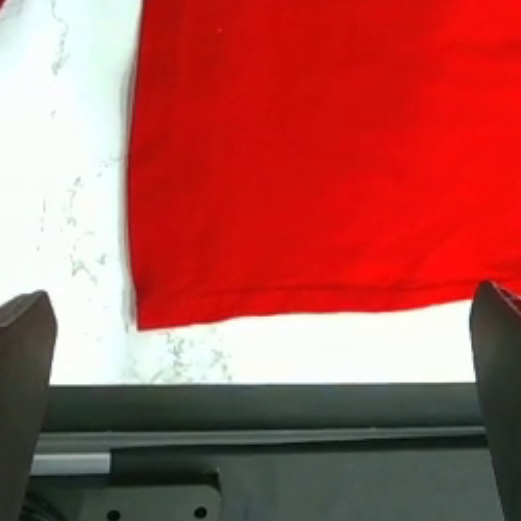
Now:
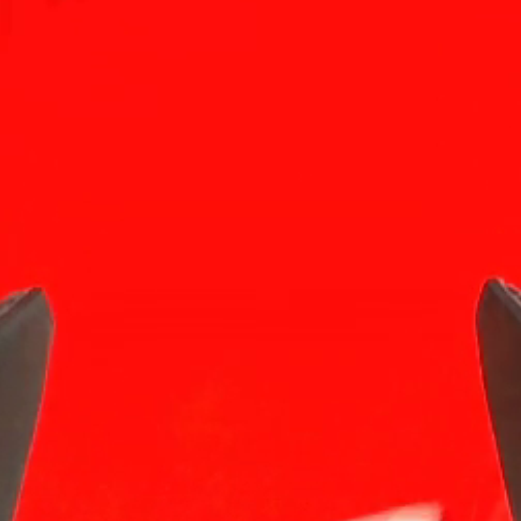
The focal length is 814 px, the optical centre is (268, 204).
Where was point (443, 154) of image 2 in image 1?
out of view
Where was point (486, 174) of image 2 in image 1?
out of view
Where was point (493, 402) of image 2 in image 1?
on the gripper
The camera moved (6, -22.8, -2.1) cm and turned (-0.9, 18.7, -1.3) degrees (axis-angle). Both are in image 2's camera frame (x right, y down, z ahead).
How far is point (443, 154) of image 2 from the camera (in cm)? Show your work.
Same point in image 1: out of view, so can't triangulate
Depth ≈ 44.1 cm
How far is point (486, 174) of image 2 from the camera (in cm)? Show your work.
Same point in image 1: out of view, so can't triangulate
Depth ≈ 46.1 cm
